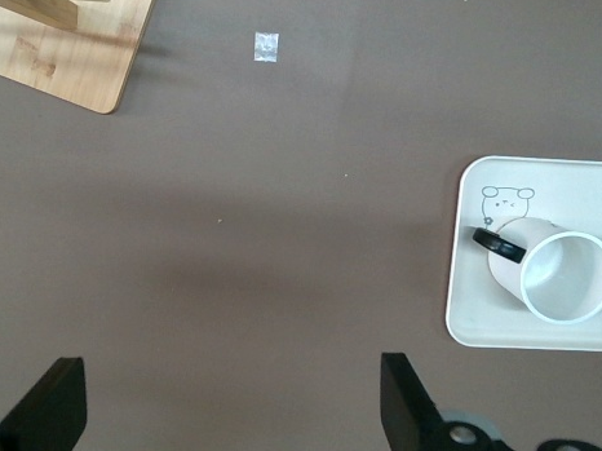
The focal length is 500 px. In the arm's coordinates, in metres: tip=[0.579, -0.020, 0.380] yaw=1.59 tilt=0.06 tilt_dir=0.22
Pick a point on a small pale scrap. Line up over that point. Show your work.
Small pale scrap: at (266, 49)
Where the gripper would land: (253, 181)
Gap right in the image ~ 0.017 m
Gap up in the image ~ 0.140 m
Image right, in the arm's axes = (cos(yaw), sin(yaw)) = (cos(1.59), sin(1.59)) = (-0.019, 1.000)
Image up, in the arm's axes = (-sin(yaw), cos(yaw)) = (-1.000, -0.019)
Move = gap right * image right + gap up * image up = 0.017 * (-0.019, 1.000) + 0.140 * (-1.000, -0.019) = (-0.140, 0.014) m
New position = tip + move = (0.579, -0.020) + (-0.140, 0.014) = (0.439, -0.006) m
Length of the move = sqrt((-0.140)**2 + 0.014**2) = 0.141 m
Lined up to begin with (within 0.02 m)? 0.141 >= 0.02, so no
